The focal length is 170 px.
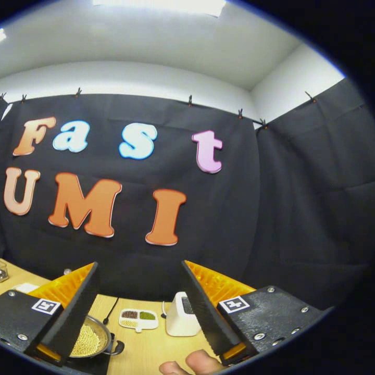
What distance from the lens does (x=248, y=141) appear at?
3.102 feet

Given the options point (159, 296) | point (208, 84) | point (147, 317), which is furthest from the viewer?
point (208, 84)

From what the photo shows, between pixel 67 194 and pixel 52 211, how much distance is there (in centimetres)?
13.6

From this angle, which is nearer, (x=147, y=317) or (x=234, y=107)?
(x=147, y=317)

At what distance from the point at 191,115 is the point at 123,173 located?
1.684ft

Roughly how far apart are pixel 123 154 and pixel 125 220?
34.3cm

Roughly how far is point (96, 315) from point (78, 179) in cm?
70.8

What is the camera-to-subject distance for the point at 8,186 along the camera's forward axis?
0.56m

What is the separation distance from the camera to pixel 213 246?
2.623ft

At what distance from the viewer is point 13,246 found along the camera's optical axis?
1.769ft

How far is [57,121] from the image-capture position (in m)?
0.69

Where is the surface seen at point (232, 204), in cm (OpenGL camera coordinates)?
(23.0, -9.2, -85.1)

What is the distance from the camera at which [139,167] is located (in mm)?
740

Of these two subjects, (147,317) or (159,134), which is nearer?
(147,317)

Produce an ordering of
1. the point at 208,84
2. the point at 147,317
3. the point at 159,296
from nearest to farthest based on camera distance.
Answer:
the point at 147,317
the point at 159,296
the point at 208,84

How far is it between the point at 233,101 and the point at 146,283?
5.080 ft

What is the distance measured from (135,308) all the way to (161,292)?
159 mm

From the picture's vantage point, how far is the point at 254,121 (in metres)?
0.99

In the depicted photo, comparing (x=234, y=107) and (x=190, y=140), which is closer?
(x=190, y=140)

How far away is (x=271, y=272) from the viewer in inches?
28.33

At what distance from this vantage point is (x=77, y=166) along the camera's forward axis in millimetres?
680

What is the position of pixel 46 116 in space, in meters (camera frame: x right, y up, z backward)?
(-0.760, 0.519, -0.674)

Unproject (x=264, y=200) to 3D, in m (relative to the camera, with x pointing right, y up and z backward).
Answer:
(0.440, -0.066, -0.899)
